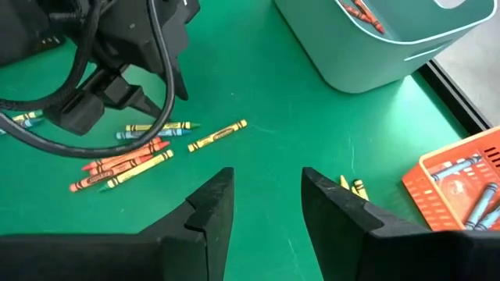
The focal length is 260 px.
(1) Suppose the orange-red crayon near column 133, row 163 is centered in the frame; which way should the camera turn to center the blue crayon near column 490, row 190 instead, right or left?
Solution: right
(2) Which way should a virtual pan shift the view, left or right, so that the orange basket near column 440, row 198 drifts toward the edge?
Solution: left
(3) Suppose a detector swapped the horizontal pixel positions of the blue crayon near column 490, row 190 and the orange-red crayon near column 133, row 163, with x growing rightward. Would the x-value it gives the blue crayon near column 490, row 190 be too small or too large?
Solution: too small
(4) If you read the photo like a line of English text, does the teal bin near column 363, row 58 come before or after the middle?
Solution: after
